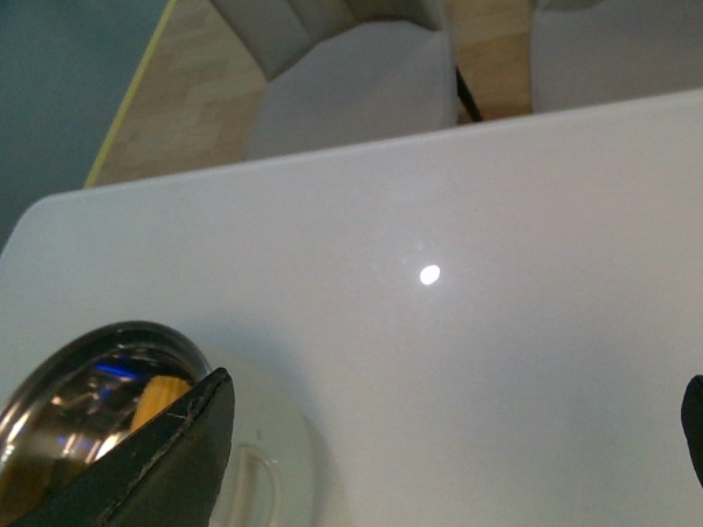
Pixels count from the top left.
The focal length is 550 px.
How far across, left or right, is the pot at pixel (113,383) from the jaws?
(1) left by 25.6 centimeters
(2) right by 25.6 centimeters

1

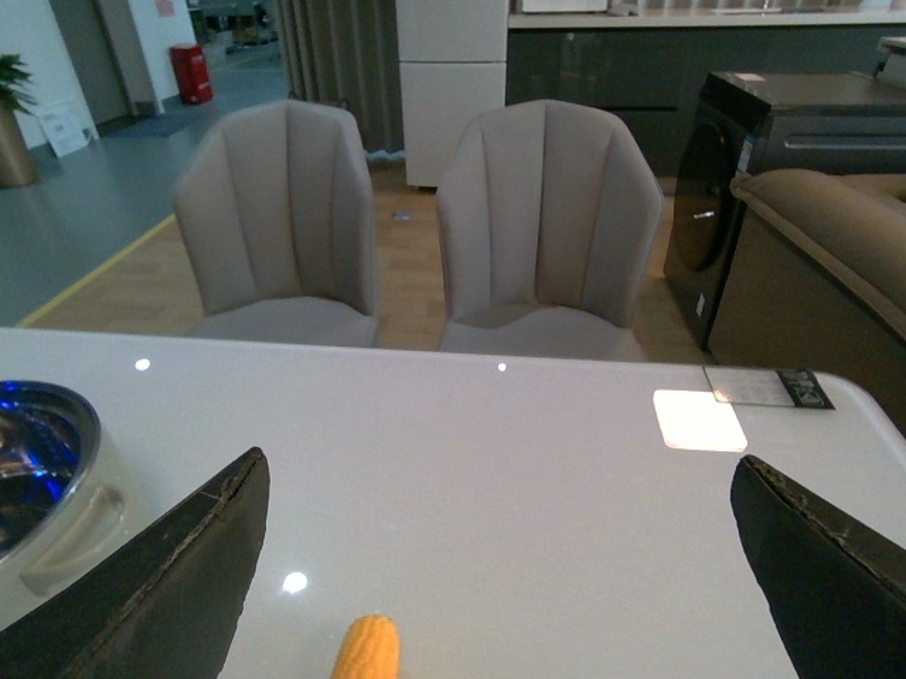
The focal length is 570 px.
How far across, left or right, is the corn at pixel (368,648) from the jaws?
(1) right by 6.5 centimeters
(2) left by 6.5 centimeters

2

